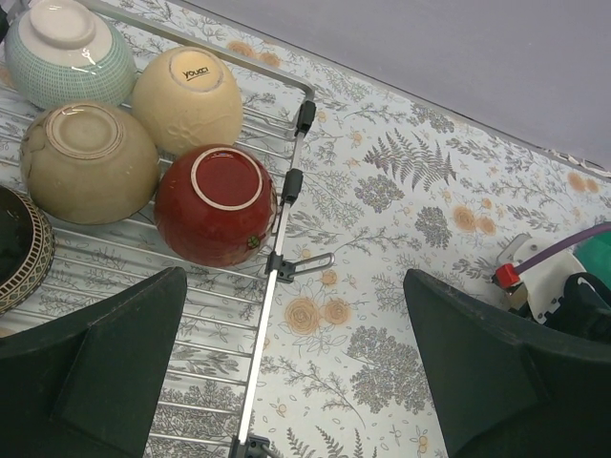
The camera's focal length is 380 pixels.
Which side of the image centre has room free of the beige bowl at 90,159, right or left? Format: JSON
Answer: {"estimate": "right"}
Mirror this picture across its vertical midline: is the beige bowl at 90,159 now right or left of centre? Format: JSON
Answer: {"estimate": "right"}
